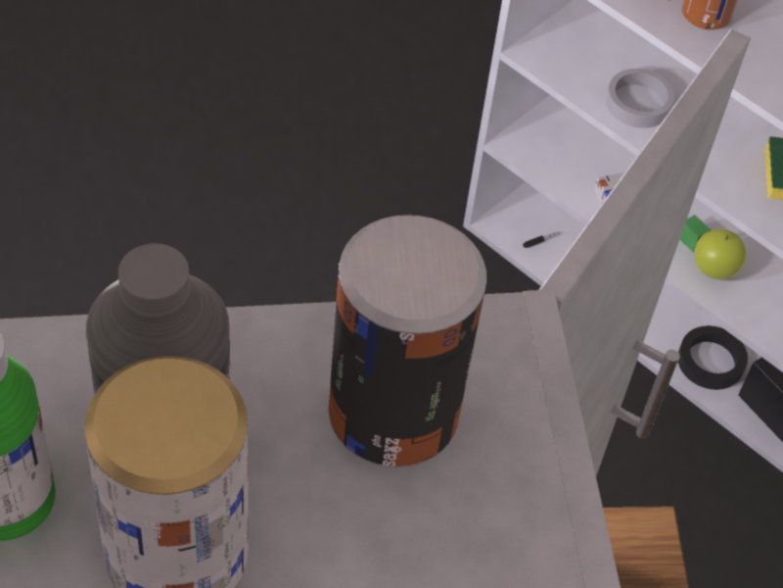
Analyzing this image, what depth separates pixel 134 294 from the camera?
65.7cm

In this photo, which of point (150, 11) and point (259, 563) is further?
point (150, 11)

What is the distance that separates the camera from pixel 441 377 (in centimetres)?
70.8

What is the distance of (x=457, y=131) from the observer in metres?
2.737

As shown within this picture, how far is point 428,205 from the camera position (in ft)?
8.630

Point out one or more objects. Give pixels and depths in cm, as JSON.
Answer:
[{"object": "can", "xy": [403, 338], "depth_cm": 67.6}]

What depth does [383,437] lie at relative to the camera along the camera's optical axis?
2.436ft

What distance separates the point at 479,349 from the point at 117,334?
0.708 ft

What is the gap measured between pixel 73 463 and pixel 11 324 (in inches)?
3.57

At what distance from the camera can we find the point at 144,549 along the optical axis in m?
0.656

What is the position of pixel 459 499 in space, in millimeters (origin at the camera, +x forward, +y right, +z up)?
(760, 33, -100)

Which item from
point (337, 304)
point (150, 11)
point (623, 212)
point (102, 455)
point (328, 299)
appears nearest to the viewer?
point (102, 455)

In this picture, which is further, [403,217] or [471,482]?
[471,482]

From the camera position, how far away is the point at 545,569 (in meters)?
0.740

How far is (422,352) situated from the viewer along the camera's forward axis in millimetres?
685

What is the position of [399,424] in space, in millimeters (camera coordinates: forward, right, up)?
(732, 4, -62)

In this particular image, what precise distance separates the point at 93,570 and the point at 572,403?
0.254 meters

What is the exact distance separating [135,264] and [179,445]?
88 millimetres
